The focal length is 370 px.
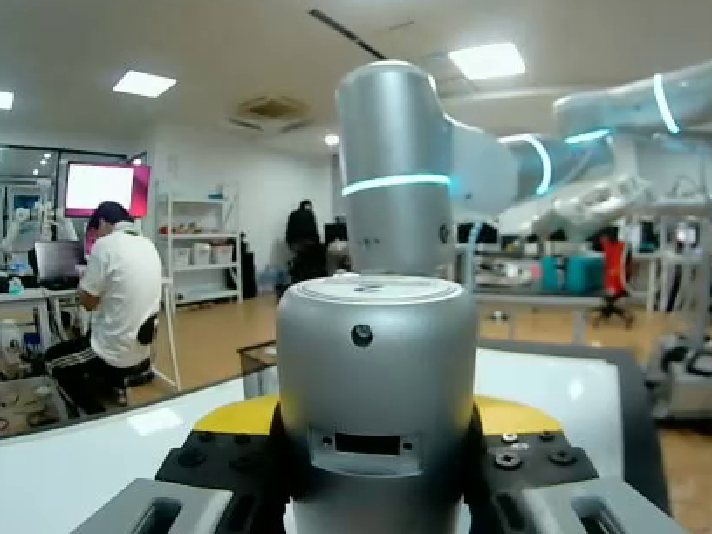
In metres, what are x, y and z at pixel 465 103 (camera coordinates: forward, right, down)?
(3.895, 1.262, -1.906)

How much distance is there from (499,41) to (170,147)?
4.333 m

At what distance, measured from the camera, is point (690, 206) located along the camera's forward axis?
129.9cm

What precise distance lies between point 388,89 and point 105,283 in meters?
1.565

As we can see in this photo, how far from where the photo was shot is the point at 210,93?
3.623 metres

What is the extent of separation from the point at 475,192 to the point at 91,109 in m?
5.106

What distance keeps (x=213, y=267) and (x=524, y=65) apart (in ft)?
14.749

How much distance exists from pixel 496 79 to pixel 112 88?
4192 millimetres

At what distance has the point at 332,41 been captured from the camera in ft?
8.809

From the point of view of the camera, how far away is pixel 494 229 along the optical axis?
474.5 centimetres

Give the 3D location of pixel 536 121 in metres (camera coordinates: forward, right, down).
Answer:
(4.181, 2.365, -1.904)

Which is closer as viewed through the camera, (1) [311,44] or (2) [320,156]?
(1) [311,44]

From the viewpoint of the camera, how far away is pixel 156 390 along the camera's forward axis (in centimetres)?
214.4

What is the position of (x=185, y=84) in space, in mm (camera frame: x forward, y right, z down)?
(3335, -1877, -1913)

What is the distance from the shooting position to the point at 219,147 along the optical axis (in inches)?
198.60

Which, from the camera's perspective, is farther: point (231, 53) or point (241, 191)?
point (241, 191)

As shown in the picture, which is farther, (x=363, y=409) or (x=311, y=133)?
(x=311, y=133)

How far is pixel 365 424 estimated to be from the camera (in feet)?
0.246

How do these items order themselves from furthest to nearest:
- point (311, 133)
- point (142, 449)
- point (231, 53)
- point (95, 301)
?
point (311, 133) → point (231, 53) → point (95, 301) → point (142, 449)

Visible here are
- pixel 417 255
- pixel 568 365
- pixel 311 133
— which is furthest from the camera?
pixel 311 133

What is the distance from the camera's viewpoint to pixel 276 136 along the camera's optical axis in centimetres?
540.2

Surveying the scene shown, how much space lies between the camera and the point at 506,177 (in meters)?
0.353

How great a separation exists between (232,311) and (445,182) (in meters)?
4.585
